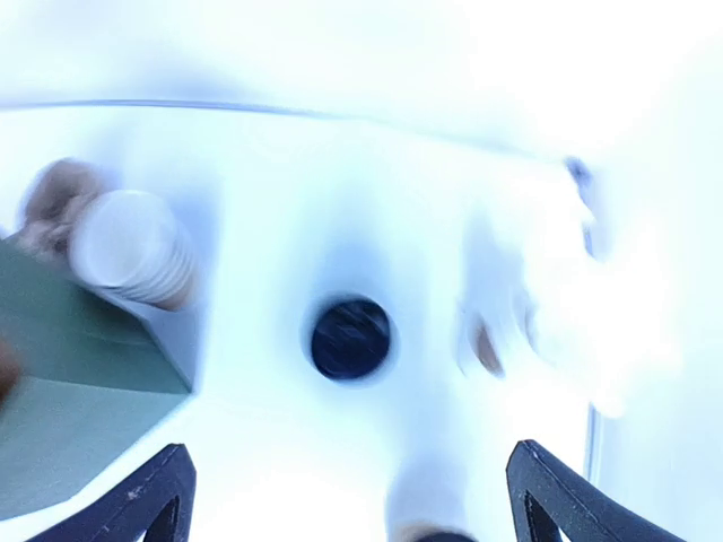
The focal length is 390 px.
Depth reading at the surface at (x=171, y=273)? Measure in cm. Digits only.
34.3

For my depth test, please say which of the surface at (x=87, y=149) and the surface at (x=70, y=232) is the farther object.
surface at (x=87, y=149)

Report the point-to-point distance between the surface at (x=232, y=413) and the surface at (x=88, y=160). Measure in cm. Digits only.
42.2

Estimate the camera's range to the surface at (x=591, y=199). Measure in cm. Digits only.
51.6

